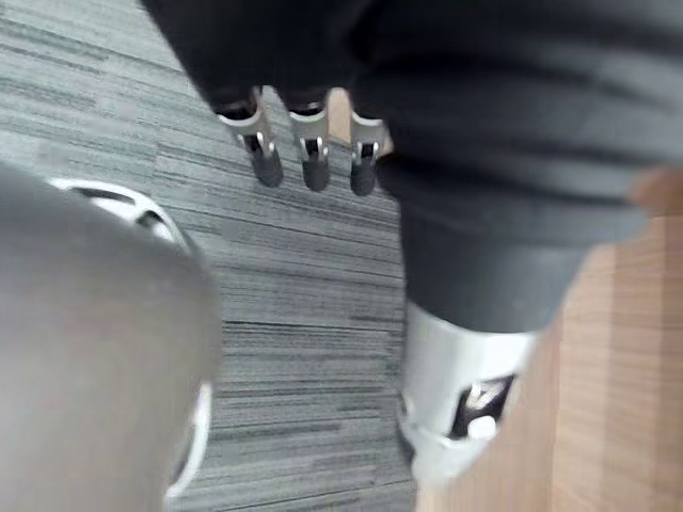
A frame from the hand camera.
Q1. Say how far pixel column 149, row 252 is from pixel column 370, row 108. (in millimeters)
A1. 89 millimeters.

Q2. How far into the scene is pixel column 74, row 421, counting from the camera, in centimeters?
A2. 7.3 centimeters.

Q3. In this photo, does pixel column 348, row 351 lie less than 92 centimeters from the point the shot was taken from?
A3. Yes.

